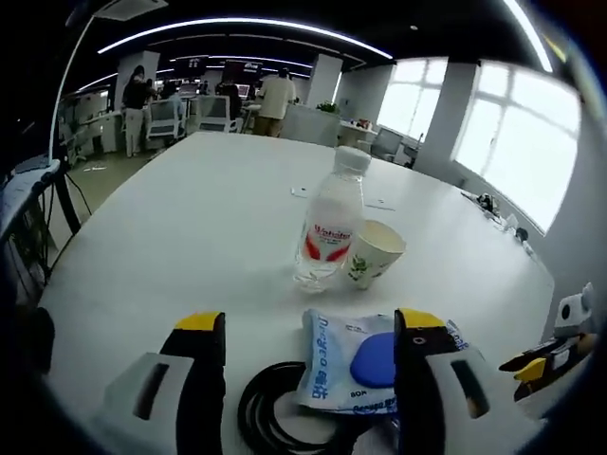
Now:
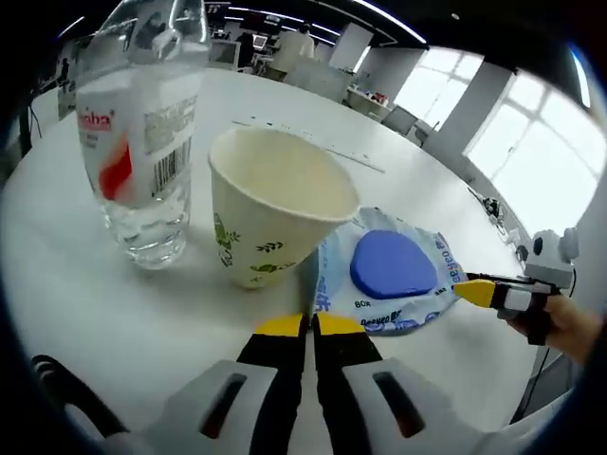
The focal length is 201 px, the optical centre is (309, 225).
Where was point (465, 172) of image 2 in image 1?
[456, 175]
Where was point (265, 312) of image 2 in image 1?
[373, 297]
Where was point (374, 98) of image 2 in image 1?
[358, 125]
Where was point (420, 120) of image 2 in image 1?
[405, 137]
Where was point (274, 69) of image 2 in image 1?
[263, 117]
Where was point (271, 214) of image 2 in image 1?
[388, 253]
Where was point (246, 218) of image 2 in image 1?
[379, 256]
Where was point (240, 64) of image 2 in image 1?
[232, 117]
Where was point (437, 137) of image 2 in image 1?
[425, 149]
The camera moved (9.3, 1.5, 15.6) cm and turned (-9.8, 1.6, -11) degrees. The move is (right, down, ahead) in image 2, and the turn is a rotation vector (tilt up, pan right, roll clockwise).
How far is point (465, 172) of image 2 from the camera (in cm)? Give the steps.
In image 1: (456, 175)
Lens distortion: too large to triangulate
Depth ~ 189.6 cm
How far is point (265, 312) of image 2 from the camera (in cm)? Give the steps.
In image 1: (373, 297)
Lens distortion: too large to triangulate
Depth ~ 11.7 cm
